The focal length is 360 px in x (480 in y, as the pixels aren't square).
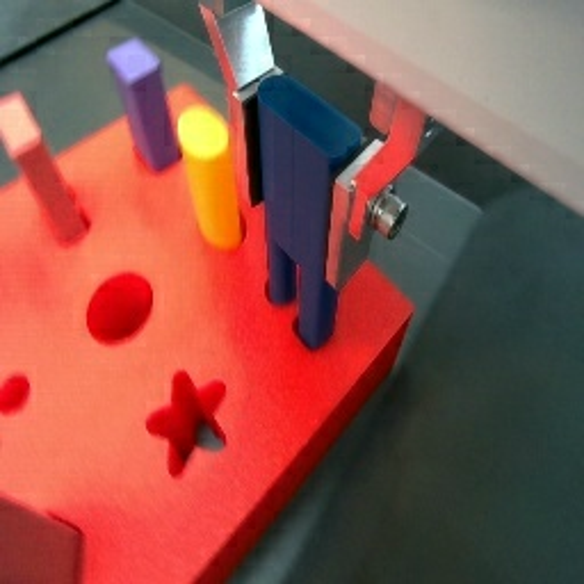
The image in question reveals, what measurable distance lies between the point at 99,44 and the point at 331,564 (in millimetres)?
478

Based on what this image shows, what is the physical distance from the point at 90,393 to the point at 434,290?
225mm

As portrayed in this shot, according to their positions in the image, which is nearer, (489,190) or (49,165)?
(49,165)

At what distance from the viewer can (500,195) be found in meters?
0.280

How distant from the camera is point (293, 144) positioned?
123 mm

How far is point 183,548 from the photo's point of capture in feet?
0.475

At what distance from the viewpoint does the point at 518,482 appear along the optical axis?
13.4 centimetres

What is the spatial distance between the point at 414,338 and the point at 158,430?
0.167 metres

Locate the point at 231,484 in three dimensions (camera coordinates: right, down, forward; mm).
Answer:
(-24, 64, 156)

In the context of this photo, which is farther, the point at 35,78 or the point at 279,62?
the point at 35,78

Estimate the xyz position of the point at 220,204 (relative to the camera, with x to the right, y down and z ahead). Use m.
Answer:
(-0.036, -0.036, 0.197)

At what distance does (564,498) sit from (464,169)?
0.718 ft

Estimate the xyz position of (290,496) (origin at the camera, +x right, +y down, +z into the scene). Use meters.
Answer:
(0.003, 0.083, 0.192)

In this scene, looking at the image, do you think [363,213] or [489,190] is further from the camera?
[489,190]

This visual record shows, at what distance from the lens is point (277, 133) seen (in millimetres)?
127

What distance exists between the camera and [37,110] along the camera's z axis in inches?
14.45

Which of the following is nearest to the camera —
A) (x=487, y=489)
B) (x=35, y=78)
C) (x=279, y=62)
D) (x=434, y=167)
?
(x=487, y=489)

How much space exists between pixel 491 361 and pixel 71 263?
23.8 cm

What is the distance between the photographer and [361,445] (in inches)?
8.13

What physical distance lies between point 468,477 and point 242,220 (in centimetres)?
15.9

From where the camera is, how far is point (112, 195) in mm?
237

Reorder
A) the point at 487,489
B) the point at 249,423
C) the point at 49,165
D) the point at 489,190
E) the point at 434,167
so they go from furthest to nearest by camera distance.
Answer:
the point at 434,167 → the point at 489,190 → the point at 49,165 → the point at 249,423 → the point at 487,489

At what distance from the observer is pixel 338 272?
0.456 ft
